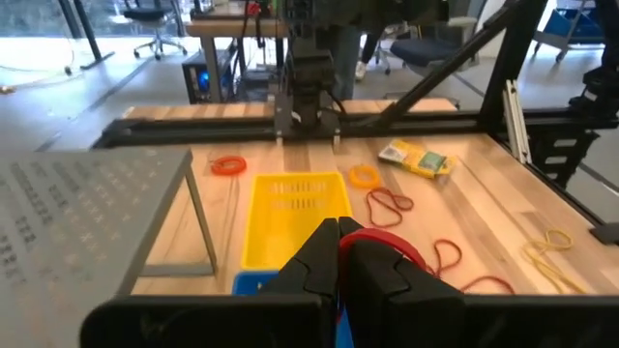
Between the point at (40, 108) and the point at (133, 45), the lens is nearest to the point at (40, 108).
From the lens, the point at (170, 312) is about 0.03m away.
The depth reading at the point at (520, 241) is 0.39m.
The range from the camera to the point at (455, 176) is 0.50m.
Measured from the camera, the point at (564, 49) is 3.51m away.
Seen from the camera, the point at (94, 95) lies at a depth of 3.02m.
